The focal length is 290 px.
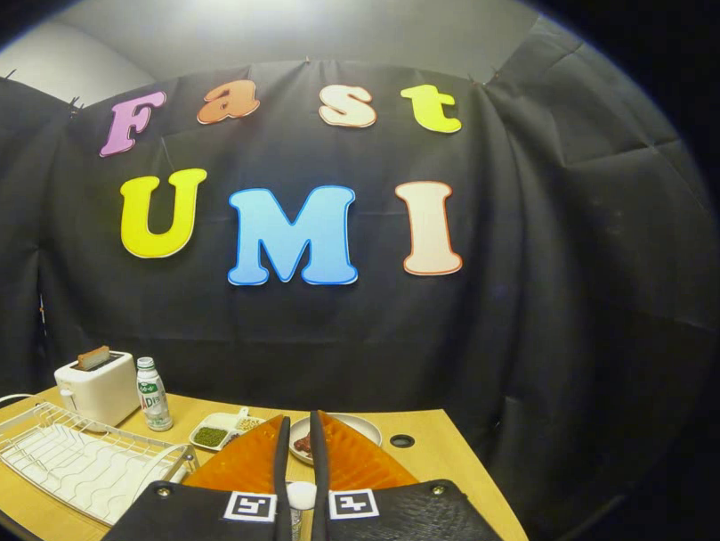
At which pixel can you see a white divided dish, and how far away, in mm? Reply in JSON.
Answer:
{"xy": [224, 431], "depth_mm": 475}

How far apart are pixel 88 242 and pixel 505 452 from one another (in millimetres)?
1515

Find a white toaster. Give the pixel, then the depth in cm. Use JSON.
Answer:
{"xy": [98, 386], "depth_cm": 35.6}

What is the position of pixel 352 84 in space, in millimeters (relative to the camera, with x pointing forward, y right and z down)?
(801, 18, -731)

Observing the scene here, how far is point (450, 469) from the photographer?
0.41 metres

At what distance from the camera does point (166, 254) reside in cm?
69.2

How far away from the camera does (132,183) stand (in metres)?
0.68

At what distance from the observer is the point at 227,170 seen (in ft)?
2.40

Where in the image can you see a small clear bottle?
(152, 394)

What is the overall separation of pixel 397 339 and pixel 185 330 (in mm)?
589

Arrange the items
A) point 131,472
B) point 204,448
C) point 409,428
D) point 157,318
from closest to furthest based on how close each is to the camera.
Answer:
1. point 131,472
2. point 204,448
3. point 409,428
4. point 157,318

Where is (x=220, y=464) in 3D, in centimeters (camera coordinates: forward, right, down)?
(7.0, -4.5, 7.7)

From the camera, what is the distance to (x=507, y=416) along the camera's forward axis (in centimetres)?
67.5

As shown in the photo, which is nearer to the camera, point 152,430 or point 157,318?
point 152,430

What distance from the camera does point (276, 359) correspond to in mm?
723

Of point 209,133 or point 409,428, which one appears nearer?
point 409,428

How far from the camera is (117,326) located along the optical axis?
648mm

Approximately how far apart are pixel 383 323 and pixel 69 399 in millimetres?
784

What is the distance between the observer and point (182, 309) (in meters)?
0.69

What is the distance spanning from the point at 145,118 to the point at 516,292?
1367mm

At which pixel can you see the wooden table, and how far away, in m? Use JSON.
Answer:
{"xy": [438, 469], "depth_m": 0.411}
